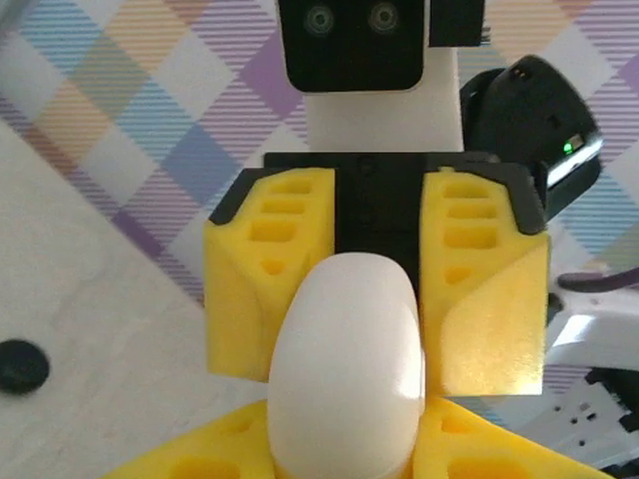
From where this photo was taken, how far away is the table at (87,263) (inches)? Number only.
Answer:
24.2
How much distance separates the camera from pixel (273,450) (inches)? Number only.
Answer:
2.7
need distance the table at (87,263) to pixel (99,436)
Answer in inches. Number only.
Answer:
8.9
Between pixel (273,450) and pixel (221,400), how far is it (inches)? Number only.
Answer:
22.8
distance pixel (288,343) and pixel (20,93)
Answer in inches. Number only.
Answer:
33.2
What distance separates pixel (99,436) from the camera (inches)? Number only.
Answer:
18.1
